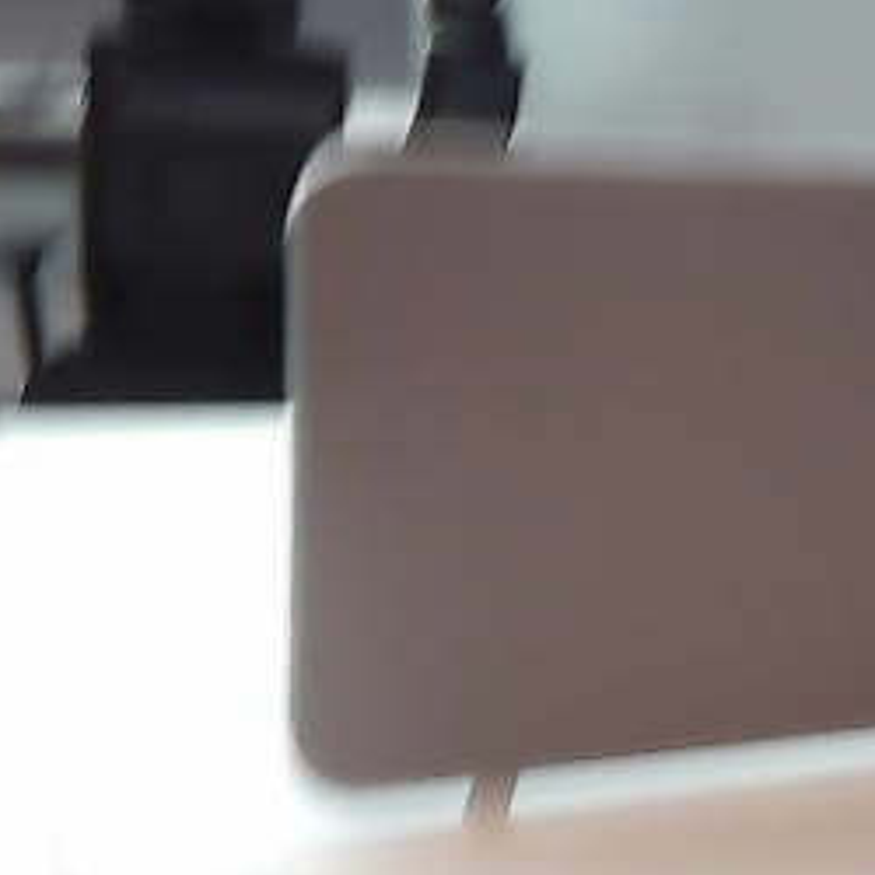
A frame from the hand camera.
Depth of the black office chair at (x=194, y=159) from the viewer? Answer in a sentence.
I'd say 2785 millimeters.
